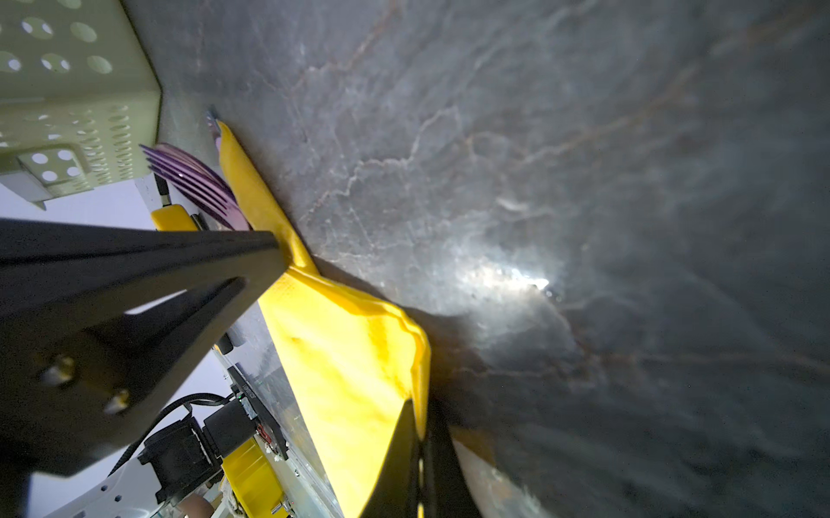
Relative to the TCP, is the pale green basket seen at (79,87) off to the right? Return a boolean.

False

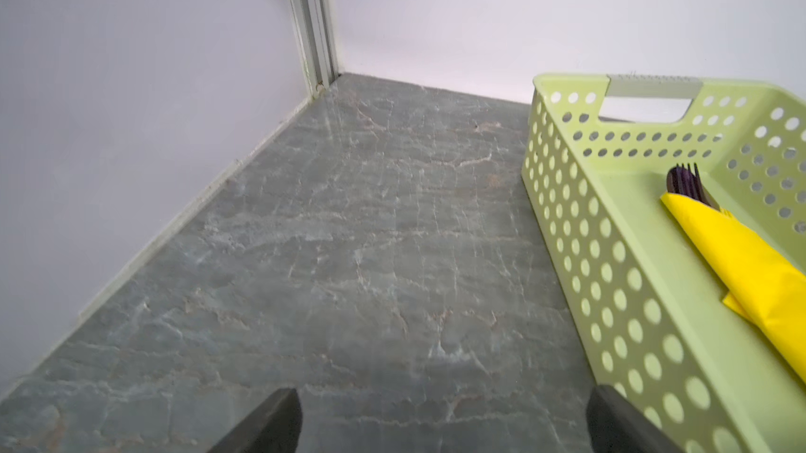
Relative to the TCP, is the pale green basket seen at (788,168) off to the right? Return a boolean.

True

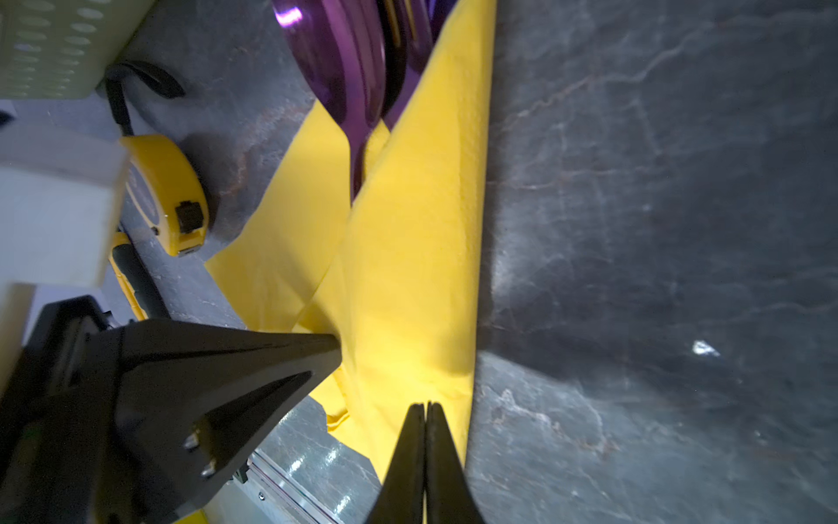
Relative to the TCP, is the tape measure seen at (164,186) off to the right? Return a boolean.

False

